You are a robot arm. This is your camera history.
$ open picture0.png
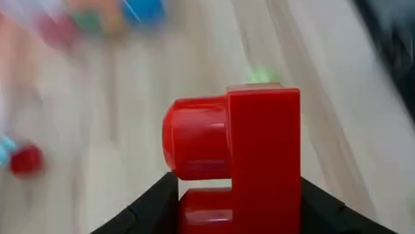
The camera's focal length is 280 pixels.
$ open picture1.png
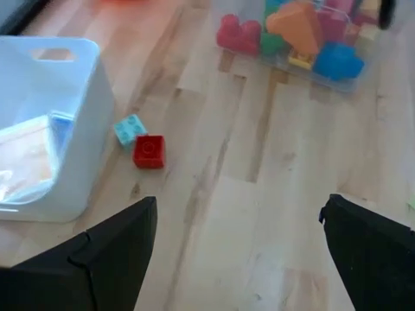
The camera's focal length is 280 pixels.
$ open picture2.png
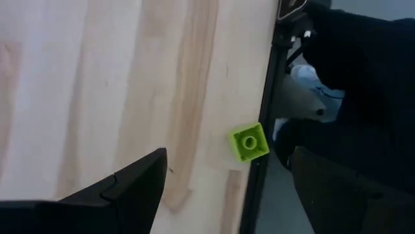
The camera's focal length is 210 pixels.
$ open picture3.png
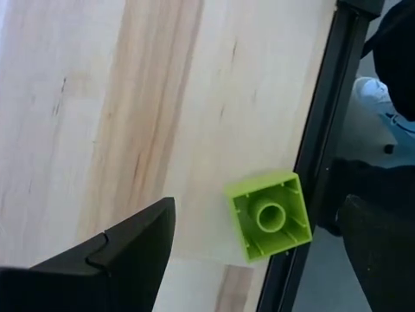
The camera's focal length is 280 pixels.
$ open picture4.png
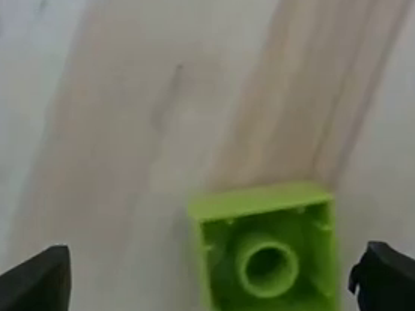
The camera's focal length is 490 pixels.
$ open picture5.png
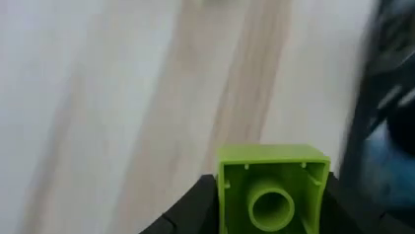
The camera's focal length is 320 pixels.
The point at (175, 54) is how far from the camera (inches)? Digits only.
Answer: 8.2
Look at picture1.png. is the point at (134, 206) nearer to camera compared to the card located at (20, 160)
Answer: yes
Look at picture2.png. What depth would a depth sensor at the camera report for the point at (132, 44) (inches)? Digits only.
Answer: 7.9
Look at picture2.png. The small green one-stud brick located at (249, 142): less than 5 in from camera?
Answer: no
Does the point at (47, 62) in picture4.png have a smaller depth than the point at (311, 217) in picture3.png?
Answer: yes
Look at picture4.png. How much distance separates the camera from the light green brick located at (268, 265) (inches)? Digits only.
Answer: 4.6
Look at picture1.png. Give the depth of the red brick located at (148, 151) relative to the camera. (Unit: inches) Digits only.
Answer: 12.6
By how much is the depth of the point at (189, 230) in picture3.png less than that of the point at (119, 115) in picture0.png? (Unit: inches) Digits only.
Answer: 8.6
